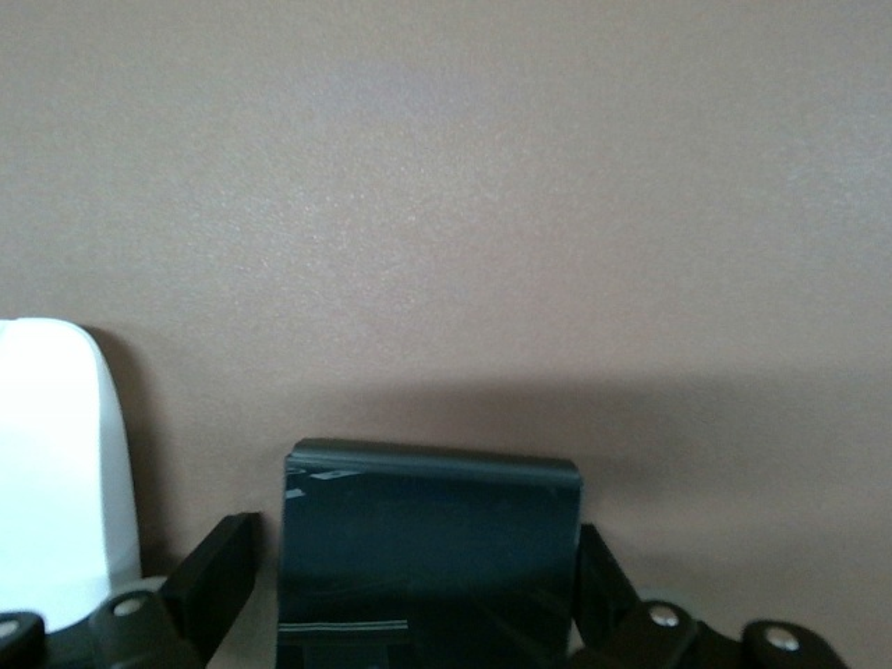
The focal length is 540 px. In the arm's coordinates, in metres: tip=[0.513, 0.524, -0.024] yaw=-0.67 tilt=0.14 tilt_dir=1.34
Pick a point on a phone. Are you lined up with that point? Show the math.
Phone: at (428, 552)
Spot straight below the gripper: (413, 533)
Error right in the picture ≈ 0.007 m
Error up in the picture ≈ 0.007 m (measured in the arm's xy plane; from this camera angle, the point appears below the landing spot)
Picture right, in the arm's axes = (cos(yaw), sin(yaw)) = (cos(-0.67), sin(-0.67)) = (0.784, -0.621)
Picture up, in the arm's axes = (-sin(yaw), cos(yaw)) = (0.621, 0.784)
Move = error right × picture right + error up × picture up = 0.007 × (0.784, -0.621) + 0.007 × (0.621, 0.784) = (0.010, 0.001) m
New position = tip + move = (0.513, 0.524) + (0.010, 0.001) = (0.523, 0.525) m
Distance to move = √(0.010² + 0.001²) = 0.010 m
Lined up (within 0.02 m)? 0.010 < 0.02, so yes
